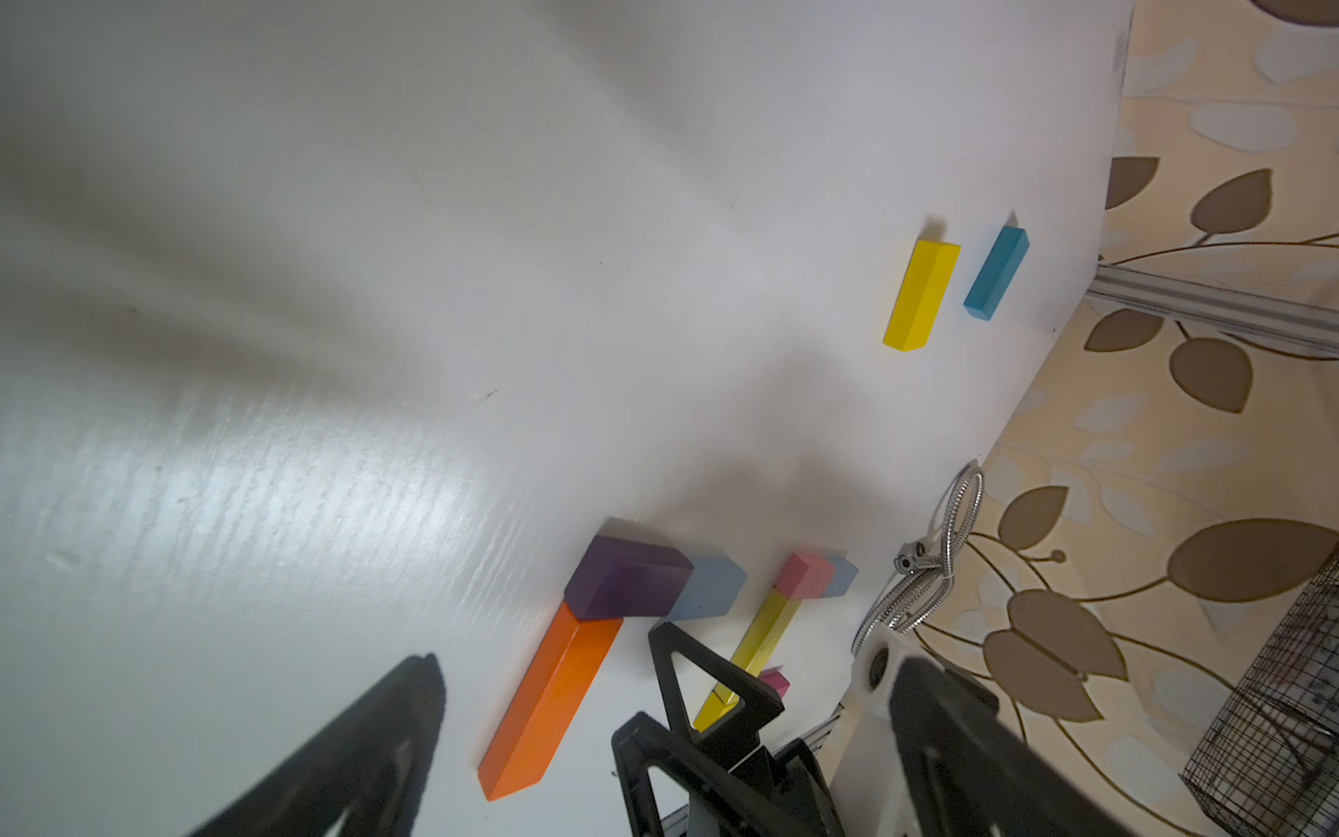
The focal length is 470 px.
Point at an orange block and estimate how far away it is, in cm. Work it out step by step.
Location: (574, 646)
Endpoints: (497, 798), (588, 620)
Apparent size = √((588 − 497)² + (798 − 620)²) = 200 px
Physical size ≈ 8.9 cm
Depth = focal length × physical size ÷ apparent size = 470 × 8.9 ÷ 200 = 20.9 cm
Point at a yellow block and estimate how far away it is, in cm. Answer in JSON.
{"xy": [932, 257], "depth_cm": 26.8}
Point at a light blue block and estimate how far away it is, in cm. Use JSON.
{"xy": [1011, 245], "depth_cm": 34.4}
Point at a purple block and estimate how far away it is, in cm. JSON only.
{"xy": [630, 577], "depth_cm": 20.0}
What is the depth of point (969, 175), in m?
0.280
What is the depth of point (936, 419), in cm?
43.6
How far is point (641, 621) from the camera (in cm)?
24.9
